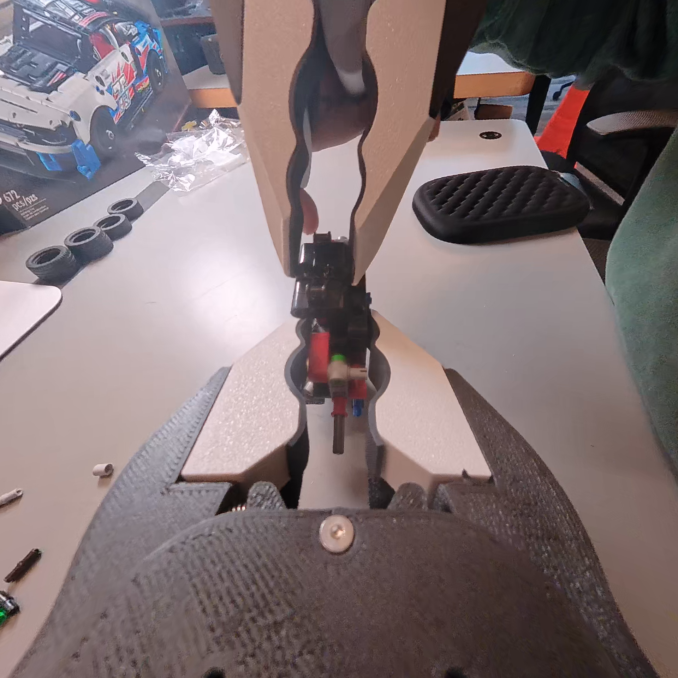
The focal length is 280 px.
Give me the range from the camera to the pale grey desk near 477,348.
0.232 meters
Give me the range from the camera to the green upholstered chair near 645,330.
0.199 meters
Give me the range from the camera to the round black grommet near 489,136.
0.481 meters
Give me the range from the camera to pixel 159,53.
0.494 meters
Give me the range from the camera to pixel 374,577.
0.045 meters
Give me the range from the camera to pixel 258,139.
0.106 meters
